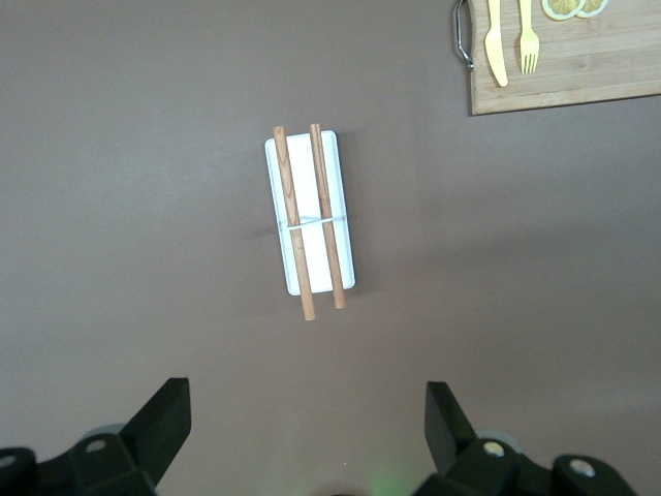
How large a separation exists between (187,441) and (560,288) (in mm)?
668

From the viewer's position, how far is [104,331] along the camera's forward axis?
0.638 metres

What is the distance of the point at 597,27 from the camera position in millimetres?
562

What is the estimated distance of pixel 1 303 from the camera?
62.6 centimetres

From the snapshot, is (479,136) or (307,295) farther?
(479,136)

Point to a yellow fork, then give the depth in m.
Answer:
[529,42], 0.559 m

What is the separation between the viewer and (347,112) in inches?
23.08

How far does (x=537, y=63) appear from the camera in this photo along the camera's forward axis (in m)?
0.569

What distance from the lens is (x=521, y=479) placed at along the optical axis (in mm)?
98

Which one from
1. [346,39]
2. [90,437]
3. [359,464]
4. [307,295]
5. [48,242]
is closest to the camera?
[90,437]

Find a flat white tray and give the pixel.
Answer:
(304,206)

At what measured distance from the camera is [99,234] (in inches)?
24.03

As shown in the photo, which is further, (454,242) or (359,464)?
(359,464)

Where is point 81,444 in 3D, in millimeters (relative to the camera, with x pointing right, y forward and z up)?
(-67, 106, -51)

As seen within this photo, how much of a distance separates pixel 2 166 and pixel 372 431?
2.332 feet

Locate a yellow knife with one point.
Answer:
(496, 47)

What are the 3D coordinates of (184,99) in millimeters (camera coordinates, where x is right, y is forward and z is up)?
(-217, 579, 222)

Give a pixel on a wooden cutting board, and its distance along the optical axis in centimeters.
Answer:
(578, 72), 57.3 centimeters

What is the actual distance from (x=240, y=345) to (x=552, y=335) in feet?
1.674

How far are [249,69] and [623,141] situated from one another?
0.568 m

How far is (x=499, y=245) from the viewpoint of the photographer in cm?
62.5
